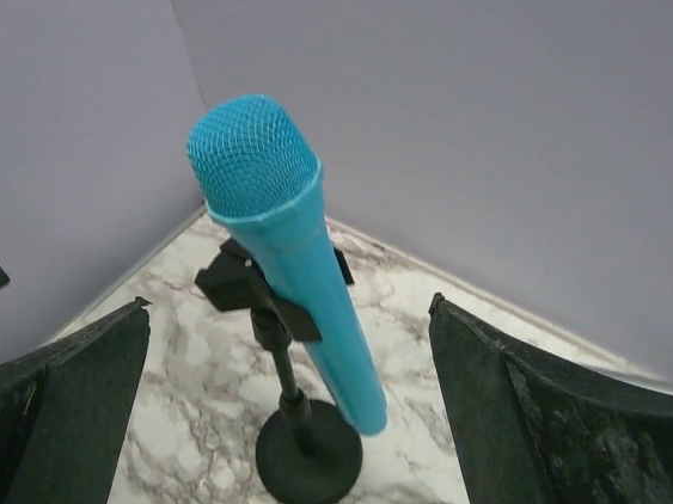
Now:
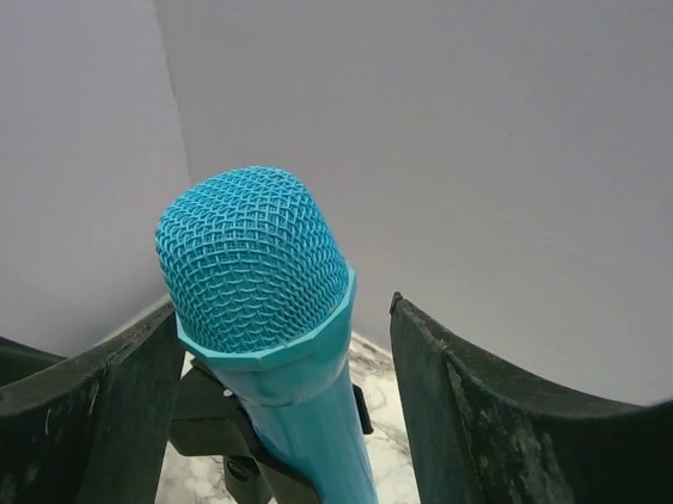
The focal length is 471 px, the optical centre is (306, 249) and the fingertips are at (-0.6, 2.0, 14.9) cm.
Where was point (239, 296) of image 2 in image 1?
[243, 181]
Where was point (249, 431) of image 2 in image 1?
[263, 284]
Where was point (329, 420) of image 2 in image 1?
[315, 265]
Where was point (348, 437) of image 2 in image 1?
[328, 282]
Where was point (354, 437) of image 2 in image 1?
[338, 281]
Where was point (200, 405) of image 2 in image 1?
[228, 273]
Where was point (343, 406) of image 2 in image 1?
[326, 256]
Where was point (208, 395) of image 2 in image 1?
[234, 268]
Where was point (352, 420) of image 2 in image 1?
[334, 268]
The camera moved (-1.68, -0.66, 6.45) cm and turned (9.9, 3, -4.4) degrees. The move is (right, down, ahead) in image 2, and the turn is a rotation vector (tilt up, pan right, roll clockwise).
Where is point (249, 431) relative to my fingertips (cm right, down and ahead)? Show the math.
Match in image 1: (263, 284)
Lens distortion: small
Corrected for the turn = (263, 284) rotated by (-9.9, -3, 4.4) degrees = (231, 364)
Shift in y = 364 - 431 = -67 px
Pixels from centre = 364 - 249 = 115 px
Depth = (focal length × move down - pixels from centre × move ahead) / shift = (471 × (-0.66) - 115 × 6.45) / (-67) = (-310.86 - 741.75) / (-67) = -1052.61 / (-67) = 15.7 cm
Right of the camera = (x - centre x) × depth / focal length = (249 - 306) × 15.7 / 471 = -1.9 cm
Down from the camera = (y - centre y) × depth / focal length = (431 - 249) × 15.7 / 471 = 6.1 cm
From the fingertips = (right, down, depth) - fingertips = (-1.9, 6.1, 15.7) - (-0.6, 2.0, 14.9) = (-1.3, 4.1, 0.8) cm
Is that point where the fingertips would close? no
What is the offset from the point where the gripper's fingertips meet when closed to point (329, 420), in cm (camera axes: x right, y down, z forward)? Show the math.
Match in image 1: (315, 265)
Lens distortion: small
Corrected for the turn = (315, 265) rotated by (-9.9, -3, 4.4) degrees = (286, 347)
Shift in y = 347 - 420 = -73 px
Pixels from centre = 347 - 249 = 98 px
Depth = (focal length × move down - pixels from centre × move ahead) / shift = (471 × (-0.66) - 98 × 6.45) / (-73) = (-310.86 - 632.1) / (-73) = -942.96 / (-73) = 12.9 cm
Right of the camera = (x - centre x) × depth / focal length = (329 - 306) × 12.9 / 471 = 0.6 cm
Down from the camera = (y - centre y) × depth / focal length = (420 - 249) × 12.9 / 471 = 4.7 cm
From the fingertips = (right, down, depth) - fingertips = (0.6, 4.7, 12.9) - (-0.6, 2.0, 14.9) = (1.2, 2.7, -2.0) cm
Is that point where the fingertips would close? maybe
